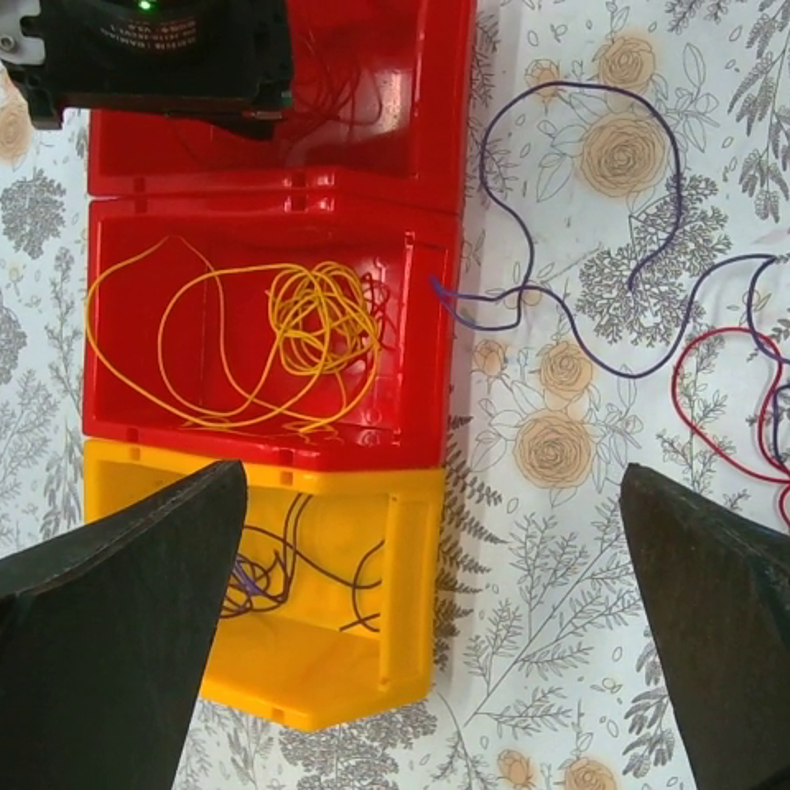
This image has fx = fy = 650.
- the red plastic bin near <413, 440> horizontal offset from tool tip (mm; use signs: + is left): 11
- measured fingertip distance to the adjoining yellow plastic bin near <282, 665> (mm): 229
- forward distance from the gripper tips along the gripper's pointing direction to the red plastic bin near <413, 440> (mm): 100
